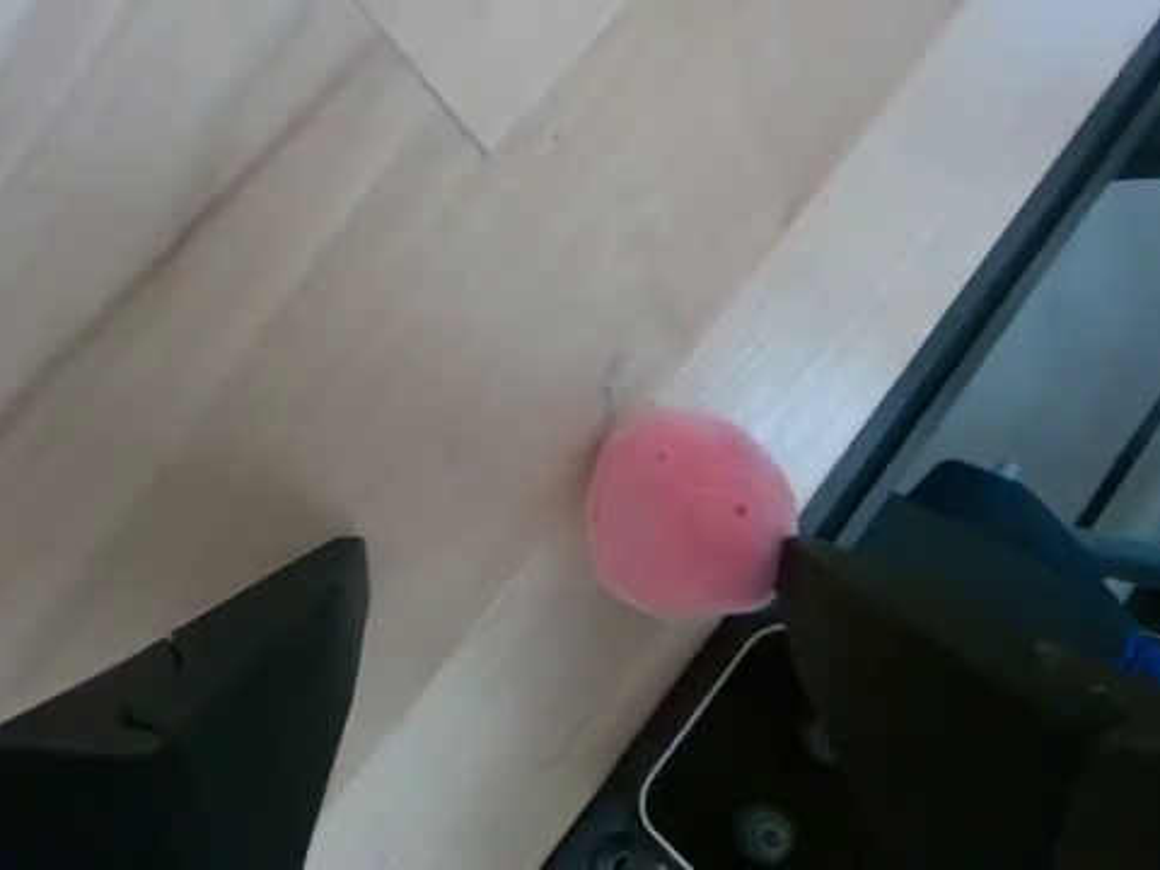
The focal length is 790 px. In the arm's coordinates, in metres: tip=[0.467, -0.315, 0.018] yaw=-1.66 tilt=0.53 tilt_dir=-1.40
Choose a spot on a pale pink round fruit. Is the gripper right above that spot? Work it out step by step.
Pale pink round fruit: at (692, 513)
Where the gripper would land: (526, 548)
Gap right in the picture: about 0.013 m
Gap up in the picture: about 0.009 m
Picture right, in the arm's axes = (cos(yaw), sin(yaw)) = (cos(-1.66), sin(-1.66)) = (-0.089, -0.996)
Picture up, in the arm's axes = (-sin(yaw), cos(yaw)) = (0.996, -0.089)
Move = gap right * picture right + gap up * picture up = 0.013 * (-0.089, -0.996) + 0.009 * (0.996, -0.089) = (0.008, -0.014) m
Target = tip + move = (0.467, -0.315) + (0.008, -0.014) = (0.475, -0.329) m
Distance to move = sqrt(0.008^2 + (-0.014)^2) = 0.016 m
Lined up (within 0.02 m)? 0.016 < 0.02, so yes
